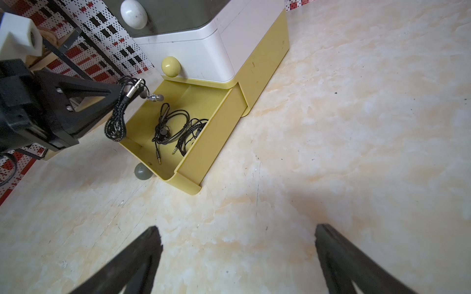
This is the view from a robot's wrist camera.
The yellow drawer at x=209, y=142 — depth in cm? Return JSON. -> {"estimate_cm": 24.5}
How far must the arm move sideways so the gripper is aligned with the yellow drawer at x=209, y=142 in cm? Return JSON. Count right as positive. -> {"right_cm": -4.4}
